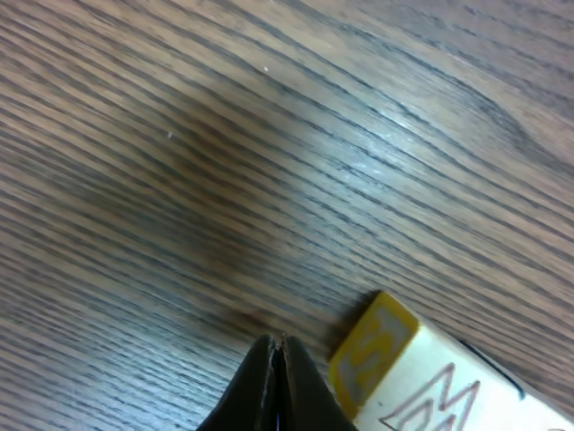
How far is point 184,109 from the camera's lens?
0.356ft

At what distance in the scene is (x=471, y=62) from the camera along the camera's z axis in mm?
113

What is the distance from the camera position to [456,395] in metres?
0.091

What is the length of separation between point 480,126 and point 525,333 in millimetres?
65

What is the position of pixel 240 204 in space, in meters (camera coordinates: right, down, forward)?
(-0.013, -0.003, 0.112)

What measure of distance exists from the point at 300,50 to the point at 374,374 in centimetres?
8.8

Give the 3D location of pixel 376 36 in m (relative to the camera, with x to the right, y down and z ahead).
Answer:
(0.025, -0.051, 0.110)

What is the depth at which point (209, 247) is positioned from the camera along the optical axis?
11.2cm

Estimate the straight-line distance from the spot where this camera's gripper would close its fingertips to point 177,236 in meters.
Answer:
0.044

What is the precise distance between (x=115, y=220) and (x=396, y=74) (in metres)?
0.091

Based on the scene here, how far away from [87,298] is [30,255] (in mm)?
20

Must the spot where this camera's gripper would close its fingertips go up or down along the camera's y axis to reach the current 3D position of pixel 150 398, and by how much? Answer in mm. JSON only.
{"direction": "down", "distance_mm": 20}

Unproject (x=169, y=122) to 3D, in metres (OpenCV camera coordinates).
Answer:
(-0.033, -0.026, 0.108)

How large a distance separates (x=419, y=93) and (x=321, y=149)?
0.107 ft

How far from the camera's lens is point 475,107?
0.374 feet

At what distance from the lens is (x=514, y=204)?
0.385ft

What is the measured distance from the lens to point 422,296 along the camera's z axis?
11.8 cm

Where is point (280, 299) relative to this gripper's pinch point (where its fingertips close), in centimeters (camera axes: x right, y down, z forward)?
(0.1, -1.0, 2.0)

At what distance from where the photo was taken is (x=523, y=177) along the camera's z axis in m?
0.117

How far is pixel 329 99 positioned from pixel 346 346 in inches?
2.83

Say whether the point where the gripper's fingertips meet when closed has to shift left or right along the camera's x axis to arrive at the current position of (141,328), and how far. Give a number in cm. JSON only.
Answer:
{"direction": "left", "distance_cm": 4.0}

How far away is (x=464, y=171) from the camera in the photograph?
0.115 m
